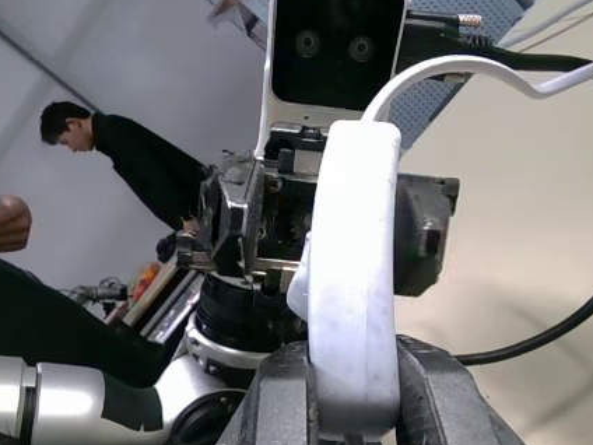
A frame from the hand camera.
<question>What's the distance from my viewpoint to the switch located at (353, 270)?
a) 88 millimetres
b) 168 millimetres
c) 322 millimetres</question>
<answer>a</answer>
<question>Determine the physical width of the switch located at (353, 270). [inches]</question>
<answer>0.5 inches.</answer>
